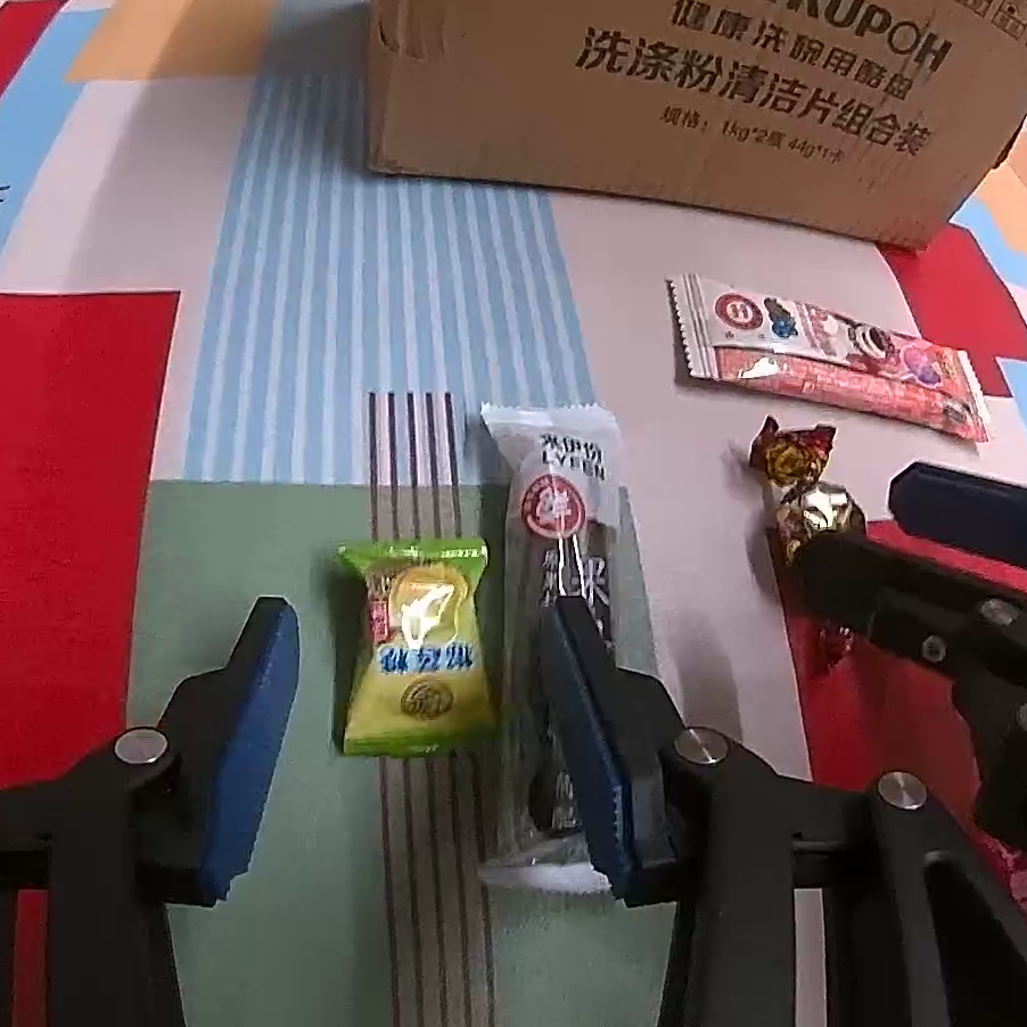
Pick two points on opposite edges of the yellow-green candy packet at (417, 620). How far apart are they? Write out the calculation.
Actual size ≈ 4.1 cm
Endpoints: (416, 540), (419, 753)
Size in the image = √((419 - 416)² + (753 - 540)²) = 213 px
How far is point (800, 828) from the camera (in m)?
0.063
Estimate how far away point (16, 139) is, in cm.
20.1
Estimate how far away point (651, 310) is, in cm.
19.1
